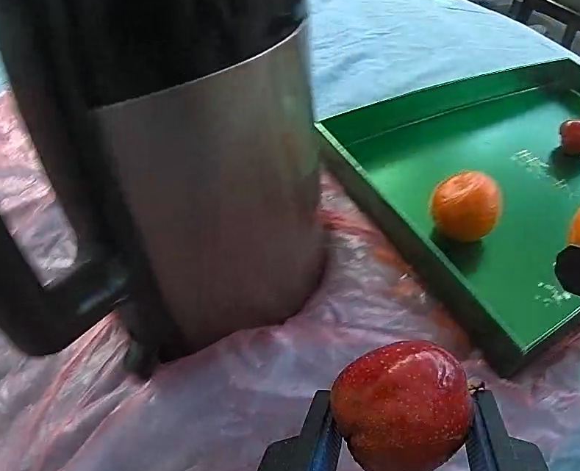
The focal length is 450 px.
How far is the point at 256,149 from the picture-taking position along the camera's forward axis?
0.591 feet

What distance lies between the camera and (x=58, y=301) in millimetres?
150

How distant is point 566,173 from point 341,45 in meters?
0.285

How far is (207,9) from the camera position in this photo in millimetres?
131

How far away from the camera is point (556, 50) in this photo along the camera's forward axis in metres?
0.475

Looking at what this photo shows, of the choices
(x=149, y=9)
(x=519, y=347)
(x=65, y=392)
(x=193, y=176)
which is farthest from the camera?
(x=65, y=392)

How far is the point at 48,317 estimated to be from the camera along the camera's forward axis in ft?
0.472

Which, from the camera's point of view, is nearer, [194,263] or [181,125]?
[181,125]

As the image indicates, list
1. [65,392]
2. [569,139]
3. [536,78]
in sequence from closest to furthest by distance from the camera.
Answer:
1. [65,392]
2. [569,139]
3. [536,78]

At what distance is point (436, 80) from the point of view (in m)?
0.416

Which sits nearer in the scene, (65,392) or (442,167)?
(65,392)

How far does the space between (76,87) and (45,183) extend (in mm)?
246

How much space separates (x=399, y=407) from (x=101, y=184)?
0.432 feet

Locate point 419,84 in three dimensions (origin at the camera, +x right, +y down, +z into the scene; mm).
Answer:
(119, -150, 411)

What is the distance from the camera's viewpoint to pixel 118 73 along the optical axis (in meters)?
0.133

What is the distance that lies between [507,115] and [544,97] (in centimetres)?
6.6

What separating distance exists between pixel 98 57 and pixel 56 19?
0.067ft

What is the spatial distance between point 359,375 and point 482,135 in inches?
12.37

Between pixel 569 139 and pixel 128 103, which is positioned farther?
pixel 569 139

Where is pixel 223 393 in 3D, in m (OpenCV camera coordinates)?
(-0.035, 0.076, 0.212)

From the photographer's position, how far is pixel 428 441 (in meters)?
0.089

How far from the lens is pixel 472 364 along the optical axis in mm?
213

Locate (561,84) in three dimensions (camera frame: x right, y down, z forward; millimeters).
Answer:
(281, -175, 406)
